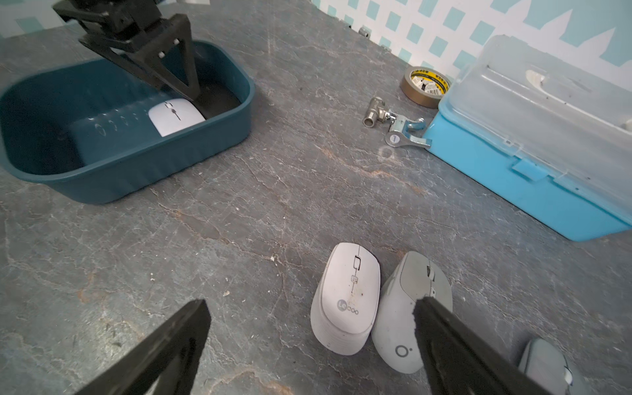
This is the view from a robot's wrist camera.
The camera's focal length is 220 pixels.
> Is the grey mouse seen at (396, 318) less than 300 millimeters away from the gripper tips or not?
yes
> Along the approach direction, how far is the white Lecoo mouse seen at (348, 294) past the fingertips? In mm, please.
84 millimeters
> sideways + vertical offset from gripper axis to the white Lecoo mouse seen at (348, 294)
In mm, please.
34 millimeters to the right / 87 millimeters down
